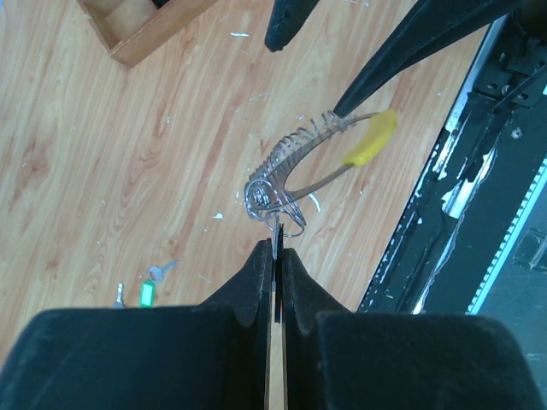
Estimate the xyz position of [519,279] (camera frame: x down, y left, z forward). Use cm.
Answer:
(8.7, -29.0, 39.8)

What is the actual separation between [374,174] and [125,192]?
0.367 meters

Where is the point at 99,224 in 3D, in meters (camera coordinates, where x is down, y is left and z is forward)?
(0.025, 0.281, 0.520)

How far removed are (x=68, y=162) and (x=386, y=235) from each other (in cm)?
49.5

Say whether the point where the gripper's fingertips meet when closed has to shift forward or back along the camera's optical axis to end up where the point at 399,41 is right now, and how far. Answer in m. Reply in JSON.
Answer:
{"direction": "back", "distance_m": 0.049}

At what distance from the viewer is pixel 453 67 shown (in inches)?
15.90

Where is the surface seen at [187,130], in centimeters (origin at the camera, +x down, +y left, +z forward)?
(-11.2, 13.1, 48.1)

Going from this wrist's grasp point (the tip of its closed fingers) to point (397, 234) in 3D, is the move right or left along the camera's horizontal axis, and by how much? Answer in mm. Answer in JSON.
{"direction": "right", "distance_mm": 152}

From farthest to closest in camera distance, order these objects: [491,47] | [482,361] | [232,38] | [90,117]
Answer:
[90,117]
[232,38]
[491,47]
[482,361]

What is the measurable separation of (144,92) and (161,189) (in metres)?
0.145

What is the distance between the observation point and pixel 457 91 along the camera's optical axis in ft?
1.329

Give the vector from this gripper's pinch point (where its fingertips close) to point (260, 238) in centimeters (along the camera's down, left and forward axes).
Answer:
(2.4, 2.5, 31.7)

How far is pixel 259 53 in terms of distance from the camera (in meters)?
0.453

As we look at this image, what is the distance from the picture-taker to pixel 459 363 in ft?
0.102

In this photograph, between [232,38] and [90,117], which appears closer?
[232,38]

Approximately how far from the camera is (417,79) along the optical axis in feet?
1.356

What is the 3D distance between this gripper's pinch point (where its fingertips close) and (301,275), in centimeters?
4.7

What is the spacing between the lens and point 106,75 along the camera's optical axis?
50.4 cm

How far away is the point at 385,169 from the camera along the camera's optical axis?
0.426m

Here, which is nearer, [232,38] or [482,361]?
[482,361]

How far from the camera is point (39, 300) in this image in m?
0.551

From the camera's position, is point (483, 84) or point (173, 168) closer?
point (483, 84)

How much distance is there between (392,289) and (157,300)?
0.341 metres

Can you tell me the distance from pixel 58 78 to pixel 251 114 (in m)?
0.327

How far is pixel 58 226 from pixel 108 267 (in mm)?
111

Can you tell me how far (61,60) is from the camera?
1.705 feet

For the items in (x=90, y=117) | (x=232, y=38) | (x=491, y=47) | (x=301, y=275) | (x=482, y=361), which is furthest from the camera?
(x=90, y=117)
